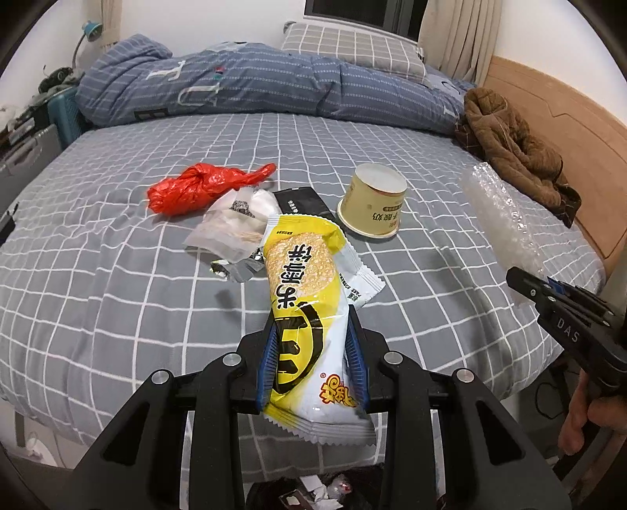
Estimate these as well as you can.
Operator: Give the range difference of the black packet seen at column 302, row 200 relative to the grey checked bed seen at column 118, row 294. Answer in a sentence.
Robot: Along the optical axis, the black packet seen at column 302, row 200 is offset behind the grey checked bed seen at column 118, row 294 by 5.5 inches.
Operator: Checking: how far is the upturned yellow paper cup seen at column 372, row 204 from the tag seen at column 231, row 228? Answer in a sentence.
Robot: Going straight from the upturned yellow paper cup seen at column 372, row 204 to the tag seen at column 231, row 228 covers 6.0 inches.
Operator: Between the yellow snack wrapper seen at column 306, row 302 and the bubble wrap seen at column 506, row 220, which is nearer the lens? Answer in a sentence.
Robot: From the camera's viewpoint, the closer of the bubble wrap seen at column 506, row 220 and the yellow snack wrapper seen at column 306, row 302 is the yellow snack wrapper.
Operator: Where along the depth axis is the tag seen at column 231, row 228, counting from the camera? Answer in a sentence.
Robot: The camera is separated from the tag seen at column 231, row 228 by 9.1 inches.
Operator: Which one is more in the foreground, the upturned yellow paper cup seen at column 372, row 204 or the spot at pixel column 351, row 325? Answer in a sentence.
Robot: Of the upturned yellow paper cup seen at column 372, row 204 and the spot at pixel column 351, row 325, the one in front from the camera's view is the spot at pixel column 351, row 325.
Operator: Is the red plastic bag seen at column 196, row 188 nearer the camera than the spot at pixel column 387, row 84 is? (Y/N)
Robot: Y.
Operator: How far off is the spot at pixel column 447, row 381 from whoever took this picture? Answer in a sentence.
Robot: From the viewpoint of this photo, the spot at pixel column 447, row 381 is 2.6 inches away.
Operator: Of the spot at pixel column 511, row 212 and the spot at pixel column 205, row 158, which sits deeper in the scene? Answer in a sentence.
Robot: Of the spot at pixel column 511, row 212 and the spot at pixel column 205, row 158, the one farther from the camera is the spot at pixel column 205, row 158.
